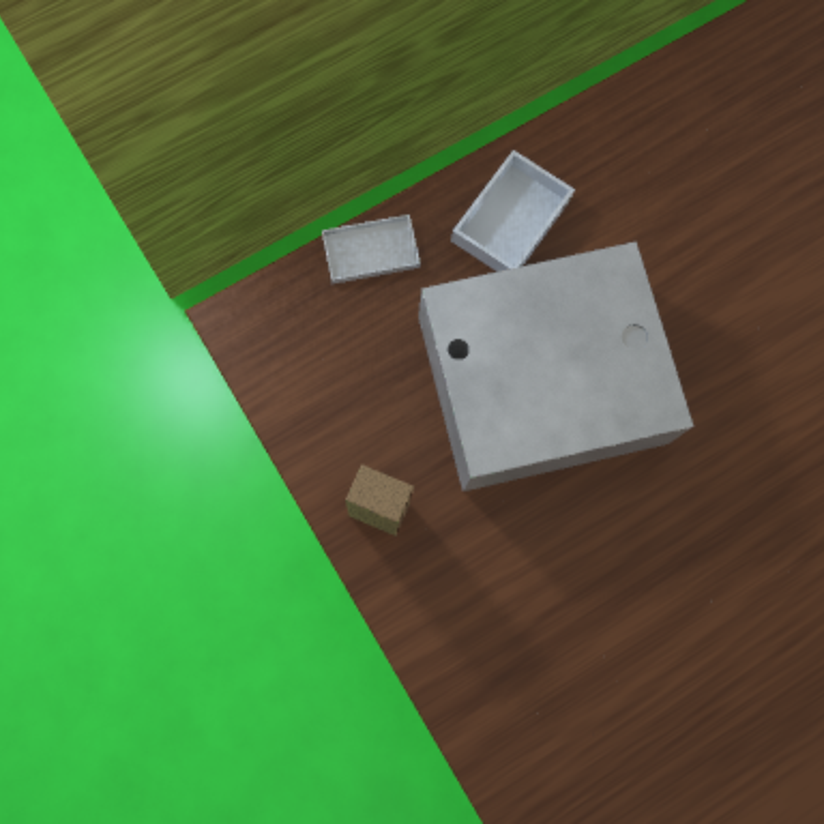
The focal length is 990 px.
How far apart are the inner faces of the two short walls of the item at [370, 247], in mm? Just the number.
75
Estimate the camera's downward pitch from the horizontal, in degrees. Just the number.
77
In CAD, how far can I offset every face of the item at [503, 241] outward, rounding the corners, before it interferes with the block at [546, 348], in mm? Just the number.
13
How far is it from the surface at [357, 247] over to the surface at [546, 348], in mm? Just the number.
200
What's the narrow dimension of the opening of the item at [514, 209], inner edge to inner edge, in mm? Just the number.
58
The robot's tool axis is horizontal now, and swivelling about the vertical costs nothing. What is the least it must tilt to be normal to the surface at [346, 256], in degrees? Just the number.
90
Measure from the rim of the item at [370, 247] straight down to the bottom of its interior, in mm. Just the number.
8
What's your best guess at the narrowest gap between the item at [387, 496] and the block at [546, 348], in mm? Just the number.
45
